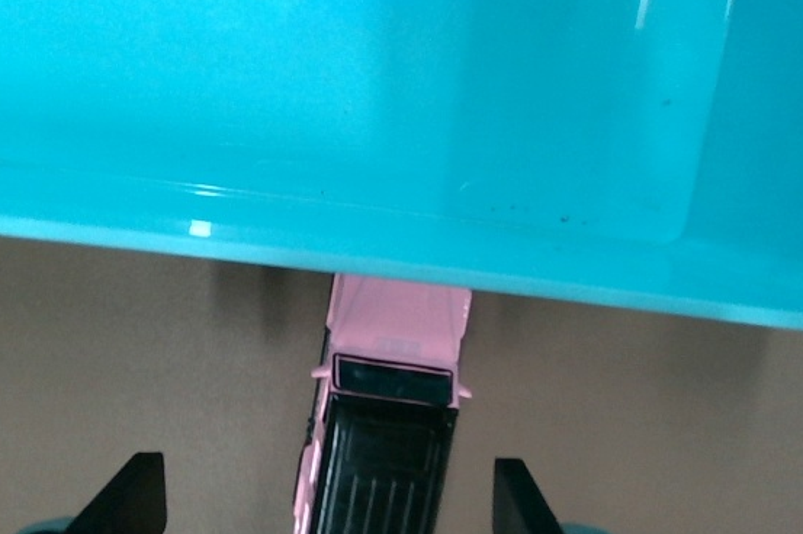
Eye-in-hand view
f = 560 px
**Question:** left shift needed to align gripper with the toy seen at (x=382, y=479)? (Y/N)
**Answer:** N.

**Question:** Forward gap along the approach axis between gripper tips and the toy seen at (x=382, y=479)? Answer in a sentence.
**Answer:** The gripper's remaining advance to be level with the toy seen at (x=382, y=479) is 1.1 centimetres.

